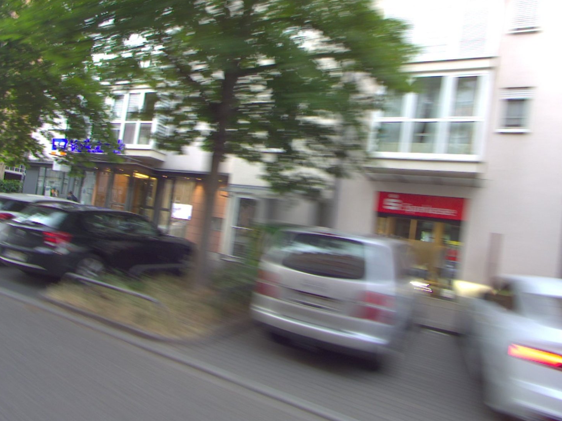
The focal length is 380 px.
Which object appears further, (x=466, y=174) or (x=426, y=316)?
(x=466, y=174)

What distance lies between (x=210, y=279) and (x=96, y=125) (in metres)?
7.24

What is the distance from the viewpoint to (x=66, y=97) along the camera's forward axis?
1029 cm

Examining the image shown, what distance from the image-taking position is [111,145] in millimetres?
11131

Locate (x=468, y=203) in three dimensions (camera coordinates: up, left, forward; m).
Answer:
(0.19, -5.42, 11.09)

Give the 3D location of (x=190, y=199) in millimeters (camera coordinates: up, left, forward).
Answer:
(436, 3825, 15973)

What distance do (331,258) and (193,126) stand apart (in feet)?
14.3

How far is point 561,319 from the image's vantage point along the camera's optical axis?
344 centimetres

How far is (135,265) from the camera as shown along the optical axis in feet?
25.2

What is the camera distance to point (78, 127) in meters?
9.99

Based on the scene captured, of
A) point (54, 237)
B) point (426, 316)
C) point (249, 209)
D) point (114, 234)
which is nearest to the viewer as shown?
point (54, 237)

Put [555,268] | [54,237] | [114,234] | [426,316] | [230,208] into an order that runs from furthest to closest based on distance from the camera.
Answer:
[230,208] > [555,268] > [426,316] > [114,234] > [54,237]

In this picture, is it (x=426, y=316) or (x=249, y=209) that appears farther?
(x=249, y=209)

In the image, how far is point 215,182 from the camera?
6919mm

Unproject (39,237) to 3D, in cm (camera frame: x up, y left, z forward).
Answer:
(-44, 404, 625)

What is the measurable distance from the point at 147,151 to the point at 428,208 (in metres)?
11.1

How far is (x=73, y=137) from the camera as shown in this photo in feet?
33.2

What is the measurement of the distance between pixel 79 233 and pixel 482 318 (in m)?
6.35

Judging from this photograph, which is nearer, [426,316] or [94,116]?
[426,316]

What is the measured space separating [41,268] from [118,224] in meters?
1.72

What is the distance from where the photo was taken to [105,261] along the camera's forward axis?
277 inches

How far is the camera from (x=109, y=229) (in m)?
7.57

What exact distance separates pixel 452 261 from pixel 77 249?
32.6ft
